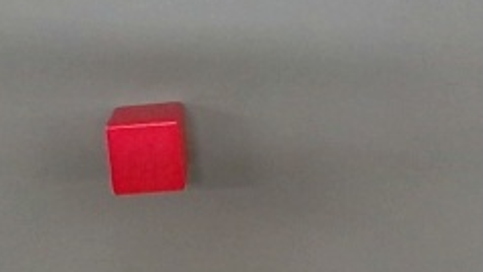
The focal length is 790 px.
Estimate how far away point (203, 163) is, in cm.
57.4
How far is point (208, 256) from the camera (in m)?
0.586
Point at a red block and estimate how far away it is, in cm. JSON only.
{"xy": [145, 132], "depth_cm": 52.1}
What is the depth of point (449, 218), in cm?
57.9
